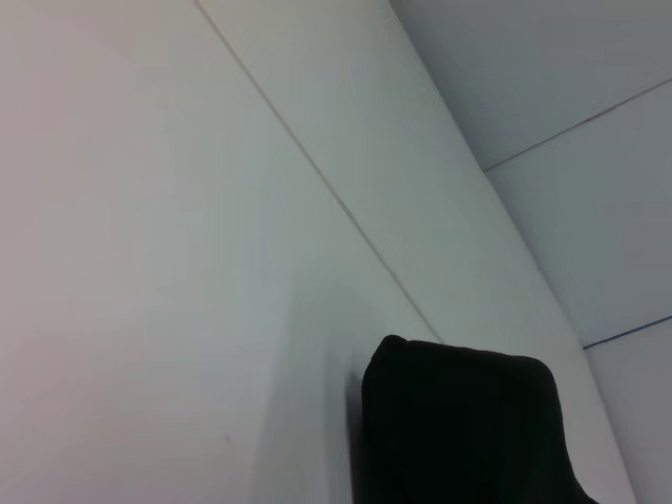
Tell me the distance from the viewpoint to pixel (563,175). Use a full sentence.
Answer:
As far as I can tell, pixel (563,175) is 36.8 inches from the camera.
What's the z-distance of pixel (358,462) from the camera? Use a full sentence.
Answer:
The depth of pixel (358,462) is 9.2 inches.
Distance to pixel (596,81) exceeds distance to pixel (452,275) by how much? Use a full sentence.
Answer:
Relative to pixel (452,275), pixel (596,81) is further back by 14.3 inches.
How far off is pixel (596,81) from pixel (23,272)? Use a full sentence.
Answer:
Going straight from pixel (23,272) to pixel (596,81) covers 33.9 inches.
